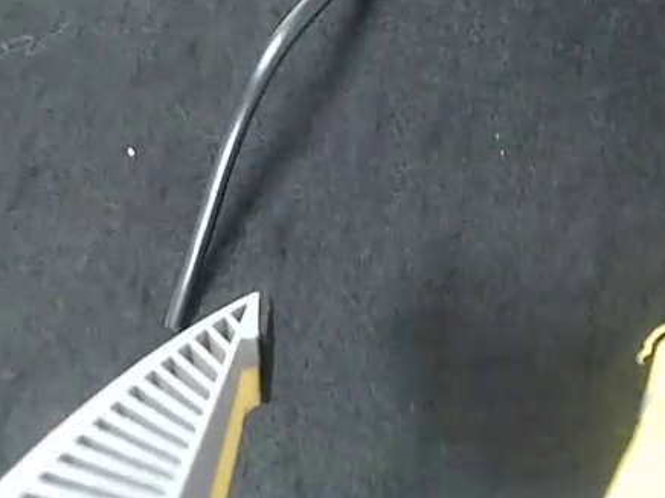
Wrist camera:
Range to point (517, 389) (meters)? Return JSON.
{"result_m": 0.160}
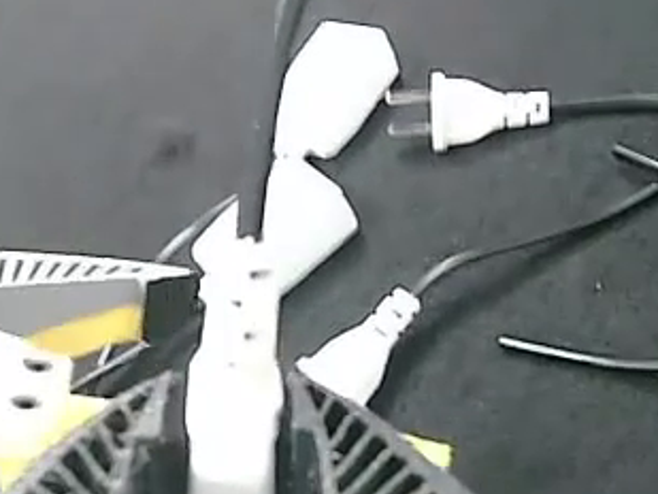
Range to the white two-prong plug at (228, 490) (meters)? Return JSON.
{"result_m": 0.120}
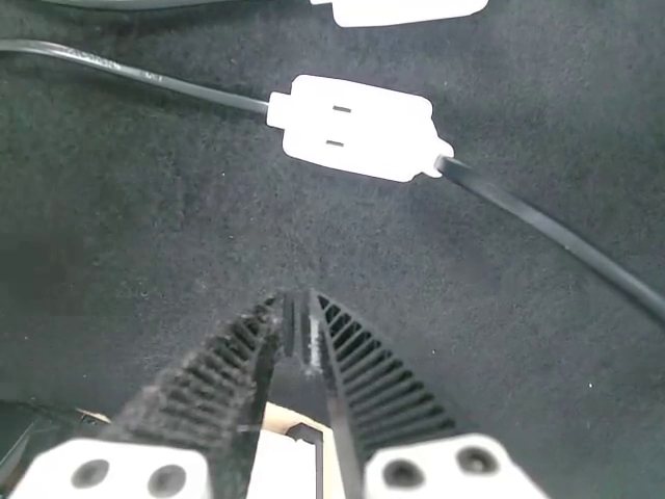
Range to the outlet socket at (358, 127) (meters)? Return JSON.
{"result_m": 0.162}
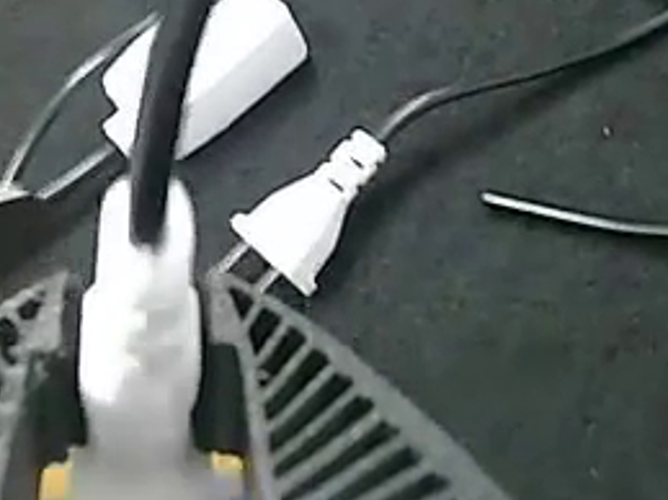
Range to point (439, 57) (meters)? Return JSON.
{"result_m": 0.298}
